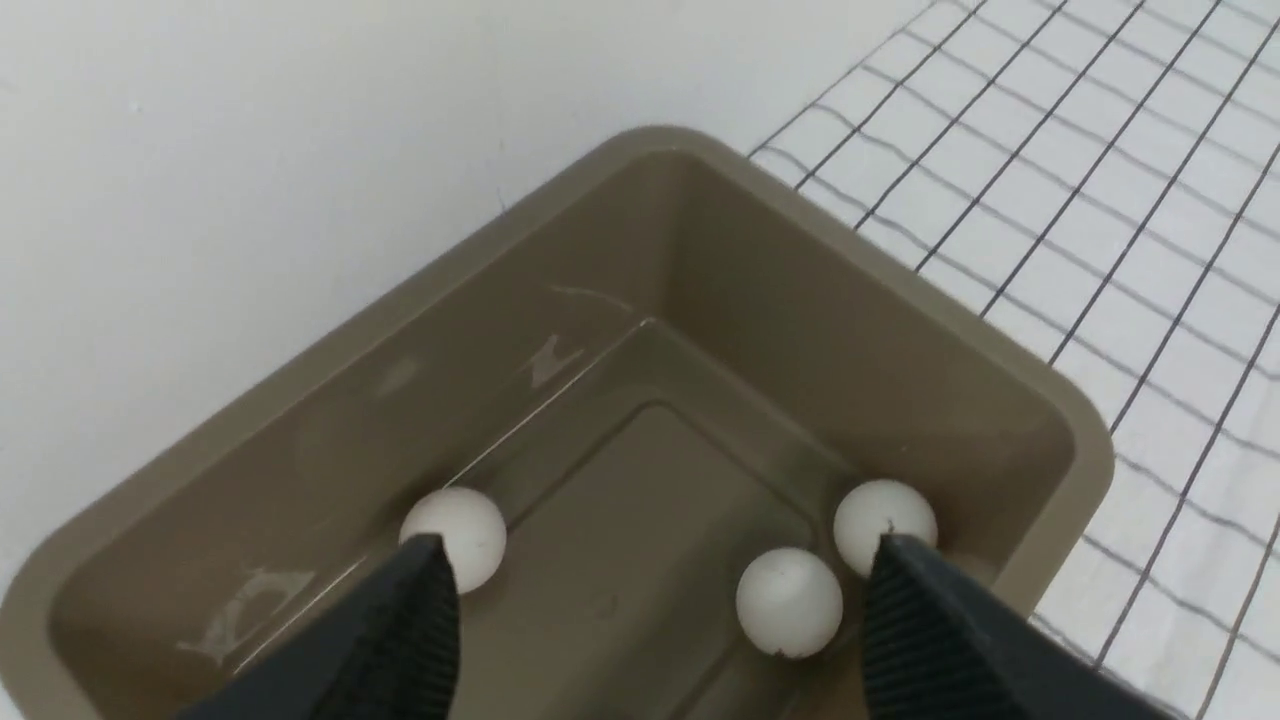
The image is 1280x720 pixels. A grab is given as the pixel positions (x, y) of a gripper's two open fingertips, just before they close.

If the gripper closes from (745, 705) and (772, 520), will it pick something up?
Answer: Yes

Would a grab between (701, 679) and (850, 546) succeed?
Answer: Yes

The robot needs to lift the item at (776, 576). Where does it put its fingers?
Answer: [[726, 660], [834, 567]]

